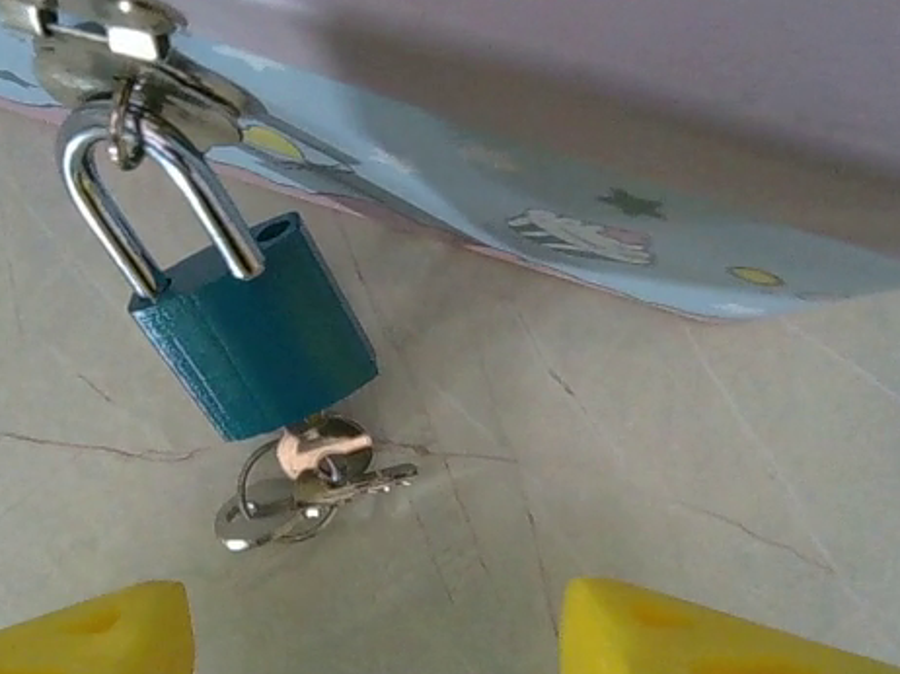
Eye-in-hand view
<question>Is the list [the padlock, the shiny curved metal shackle] already sorted by image x from largest to smallest, with x growing rightward? Format: JSON</question>
<answer>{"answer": "yes"}</answer>
<question>If a loop walks image rows from top to bottom, which of the padlock or the shiny curved metal shackle does it hit last? Format: JSON</question>
<answer>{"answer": "the padlock"}</answer>
<question>Which side of the padlock, left or right as the camera sees it, would you poke so that it slides farther from the shiny curved metal shackle? Format: JSON</question>
<answer>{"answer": "left"}</answer>
<question>If a waterline drawn on the image rose steadily from its bottom edge, which of the shiny curved metal shackle or the padlock would it reach first? Format: JSON</question>
<answer>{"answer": "the padlock"}</answer>
